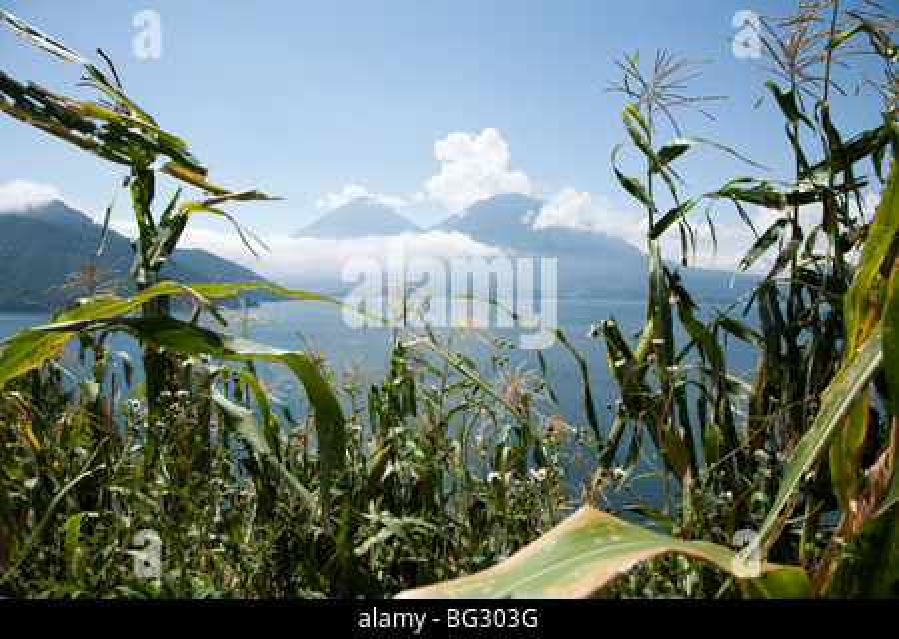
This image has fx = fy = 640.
<question>How wide should I open the fingers to get around the corn leaf at 588,560?
Options: 3.0 in | 4.9 in</question>
<answer>3.0 in</answer>
<question>Tell me the distance between the camera and the corn leaf at 588,560.
Options: 11.9 in | 40.1 in | 6.5 in | 21.8 in</question>
<answer>21.8 in</answer>
